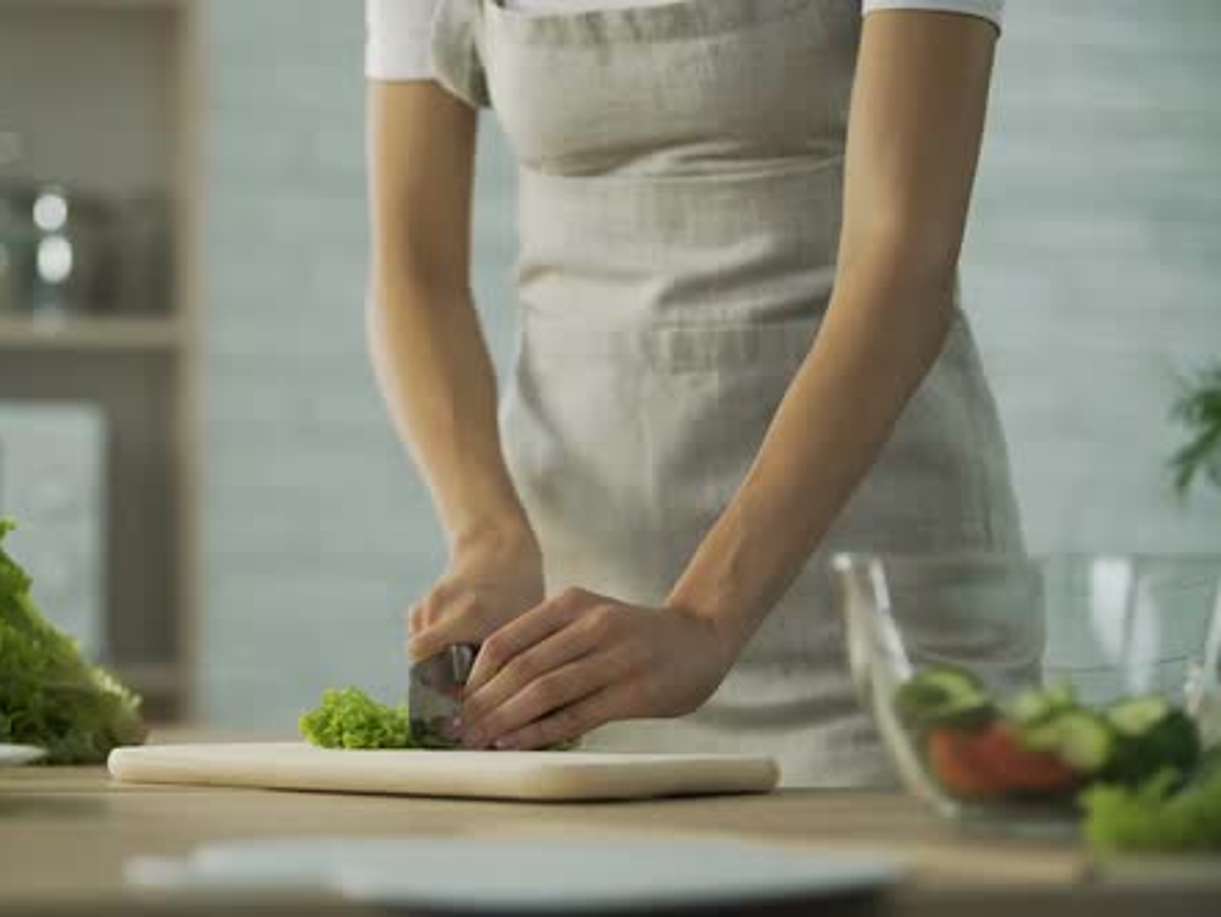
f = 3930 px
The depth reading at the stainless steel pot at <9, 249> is 15 feet.
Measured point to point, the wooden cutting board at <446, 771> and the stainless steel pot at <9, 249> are 9 feet apart.
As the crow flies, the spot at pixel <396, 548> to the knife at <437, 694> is 8 feet.
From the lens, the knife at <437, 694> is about 7 feet away.
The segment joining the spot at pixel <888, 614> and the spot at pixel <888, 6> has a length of 2 feet.
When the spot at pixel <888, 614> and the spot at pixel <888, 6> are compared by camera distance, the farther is the spot at pixel <888, 6>.
